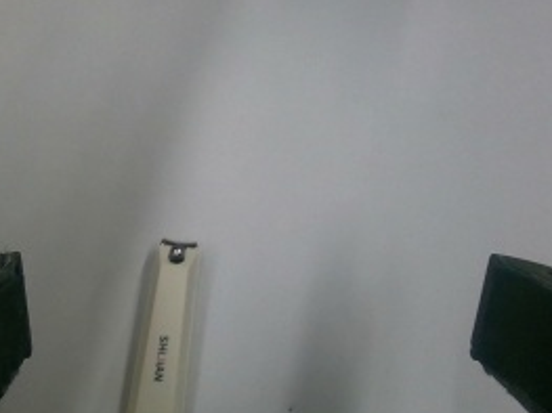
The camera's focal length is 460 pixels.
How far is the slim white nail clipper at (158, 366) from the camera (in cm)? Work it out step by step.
Actual size ~ 1.4 cm
Opposite edges: (133, 364), (185, 369)
Size in the image = sqrt((185 - 133)**2 + (369 - 364)**2) = 52 px
Distance from the camera = focal length * actual size / size in the image = 460 * 1.4 / 52 = 12.4 cm
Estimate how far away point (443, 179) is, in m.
0.157
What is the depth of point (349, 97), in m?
0.168
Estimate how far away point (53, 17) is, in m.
0.178
